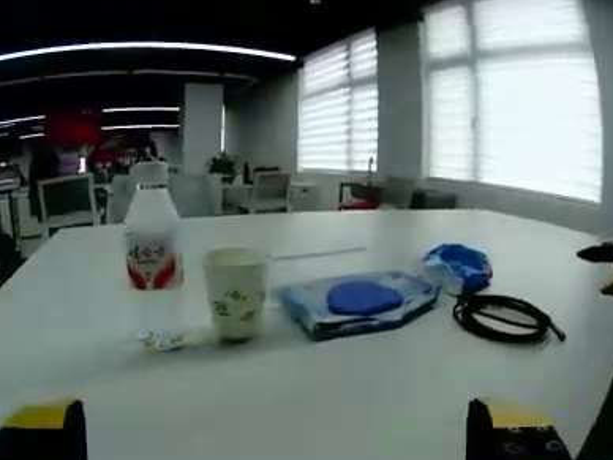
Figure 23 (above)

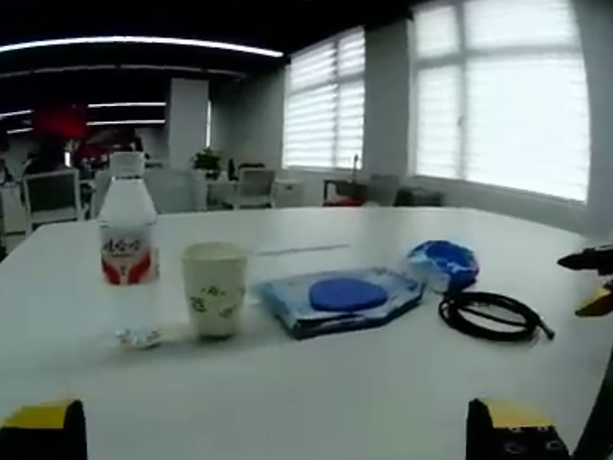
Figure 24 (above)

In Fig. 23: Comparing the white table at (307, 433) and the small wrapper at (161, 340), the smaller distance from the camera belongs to the white table.
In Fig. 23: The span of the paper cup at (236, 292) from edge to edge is 6 centimetres.
